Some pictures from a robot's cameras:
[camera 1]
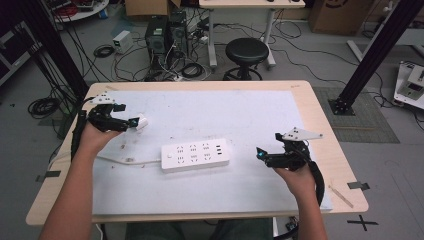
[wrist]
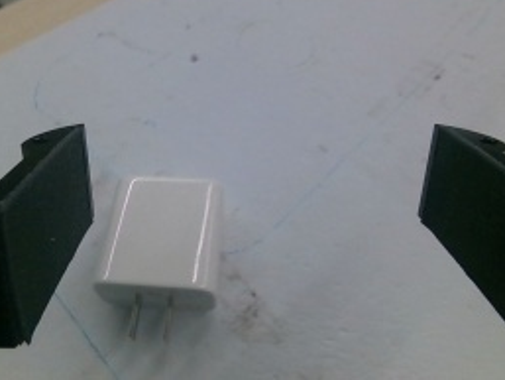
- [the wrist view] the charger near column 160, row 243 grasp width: 44 mm
